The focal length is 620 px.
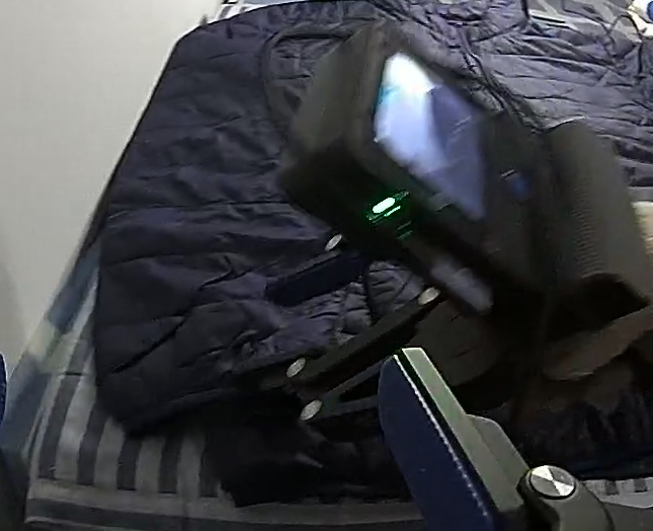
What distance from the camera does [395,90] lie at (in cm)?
18.0

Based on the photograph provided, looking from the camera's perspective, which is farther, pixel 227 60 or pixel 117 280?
pixel 227 60

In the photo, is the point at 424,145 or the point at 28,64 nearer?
the point at 424,145

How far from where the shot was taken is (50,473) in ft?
0.99

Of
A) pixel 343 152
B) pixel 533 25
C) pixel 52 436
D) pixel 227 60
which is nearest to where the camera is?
pixel 343 152

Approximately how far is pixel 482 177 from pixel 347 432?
0.390ft

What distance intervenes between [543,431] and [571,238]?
6.84 inches

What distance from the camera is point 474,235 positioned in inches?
6.61

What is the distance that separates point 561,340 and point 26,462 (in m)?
0.29

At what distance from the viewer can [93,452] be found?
11.97 inches

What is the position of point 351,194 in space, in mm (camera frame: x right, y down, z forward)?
(7, -18, 163)

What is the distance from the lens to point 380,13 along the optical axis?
78.3 centimetres

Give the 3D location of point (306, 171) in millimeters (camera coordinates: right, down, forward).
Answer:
(-5, -25, 164)

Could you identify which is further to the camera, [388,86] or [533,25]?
[533,25]

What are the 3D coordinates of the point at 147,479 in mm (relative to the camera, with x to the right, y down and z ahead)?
(-88, 113, 302)

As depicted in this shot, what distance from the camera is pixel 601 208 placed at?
0.684 feet

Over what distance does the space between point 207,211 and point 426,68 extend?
0.910ft

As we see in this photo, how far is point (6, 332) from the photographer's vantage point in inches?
13.07

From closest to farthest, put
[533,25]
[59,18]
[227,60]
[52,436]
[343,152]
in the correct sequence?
[343,152] → [52,436] → [59,18] → [227,60] → [533,25]

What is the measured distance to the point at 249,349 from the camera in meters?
0.34

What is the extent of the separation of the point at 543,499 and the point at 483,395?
12.5 centimetres

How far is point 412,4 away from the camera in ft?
2.64

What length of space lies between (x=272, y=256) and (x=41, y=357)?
0.538 ft
